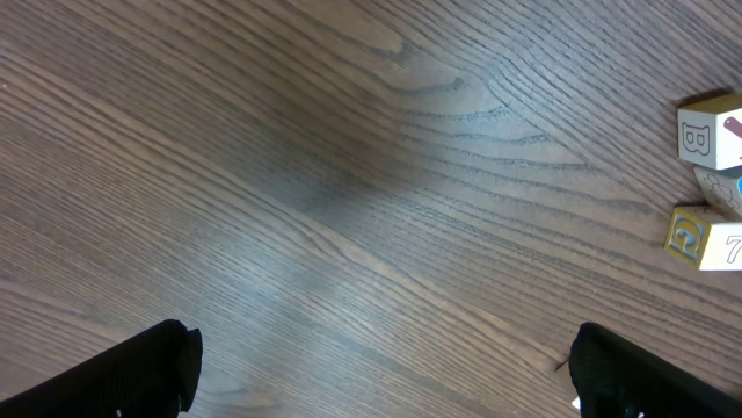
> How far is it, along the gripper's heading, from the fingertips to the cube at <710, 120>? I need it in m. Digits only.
0.123
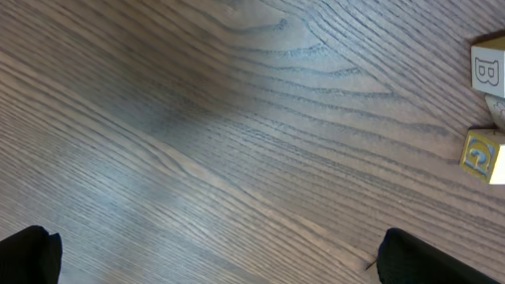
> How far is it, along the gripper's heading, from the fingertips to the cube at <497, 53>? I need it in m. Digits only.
0.124
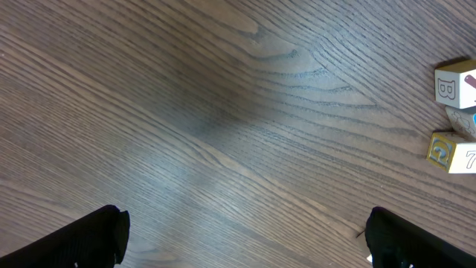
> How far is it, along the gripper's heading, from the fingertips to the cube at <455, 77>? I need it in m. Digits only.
0.123
